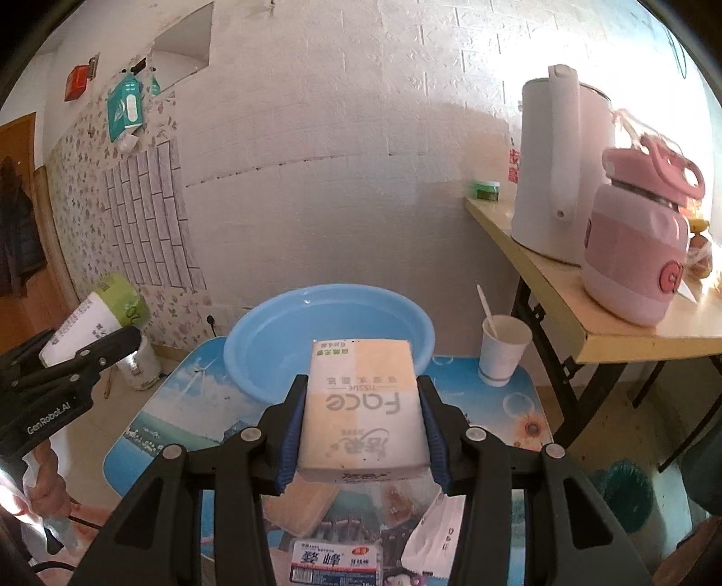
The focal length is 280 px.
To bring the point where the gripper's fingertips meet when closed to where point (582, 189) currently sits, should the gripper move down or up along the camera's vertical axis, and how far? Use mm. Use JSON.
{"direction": "up", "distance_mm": 142}

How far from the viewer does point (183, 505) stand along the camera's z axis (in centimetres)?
4.5

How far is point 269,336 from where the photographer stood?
0.385 metres

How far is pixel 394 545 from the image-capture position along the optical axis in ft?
0.594

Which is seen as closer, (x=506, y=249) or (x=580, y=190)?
(x=580, y=190)

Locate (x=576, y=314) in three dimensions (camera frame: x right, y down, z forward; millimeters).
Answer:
(160, 4, 161)

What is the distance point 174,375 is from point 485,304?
0.511m

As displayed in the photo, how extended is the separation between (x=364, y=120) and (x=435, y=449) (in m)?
0.708

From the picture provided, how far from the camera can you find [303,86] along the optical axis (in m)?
0.529

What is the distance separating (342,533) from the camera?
195 mm

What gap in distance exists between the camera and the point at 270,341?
0.387 metres

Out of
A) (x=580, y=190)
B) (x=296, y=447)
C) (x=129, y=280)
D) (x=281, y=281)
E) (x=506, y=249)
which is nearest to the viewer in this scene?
(x=296, y=447)

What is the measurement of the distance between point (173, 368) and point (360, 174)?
4.198 ft

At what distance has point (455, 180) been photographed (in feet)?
1.997

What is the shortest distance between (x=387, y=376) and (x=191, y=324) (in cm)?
122.9

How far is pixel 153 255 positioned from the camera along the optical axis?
906mm

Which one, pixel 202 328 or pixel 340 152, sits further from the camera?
pixel 202 328

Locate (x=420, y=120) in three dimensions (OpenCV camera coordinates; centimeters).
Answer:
(14.1, -45.7, 54.4)

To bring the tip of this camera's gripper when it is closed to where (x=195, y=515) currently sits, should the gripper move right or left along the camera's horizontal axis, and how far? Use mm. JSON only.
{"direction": "left", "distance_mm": 46}

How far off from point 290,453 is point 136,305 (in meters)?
0.155

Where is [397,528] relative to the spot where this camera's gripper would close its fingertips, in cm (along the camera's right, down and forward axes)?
(3.2, 16.9, 6.8)

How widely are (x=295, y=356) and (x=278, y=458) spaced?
35.5cm

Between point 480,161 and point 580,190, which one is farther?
point 480,161

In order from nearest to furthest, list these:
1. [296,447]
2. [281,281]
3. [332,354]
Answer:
1. [296,447]
2. [332,354]
3. [281,281]

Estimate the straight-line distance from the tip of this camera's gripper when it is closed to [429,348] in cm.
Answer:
17.4

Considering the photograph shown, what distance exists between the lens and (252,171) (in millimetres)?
678

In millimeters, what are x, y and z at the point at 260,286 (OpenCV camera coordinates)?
(-341, -77, 878)
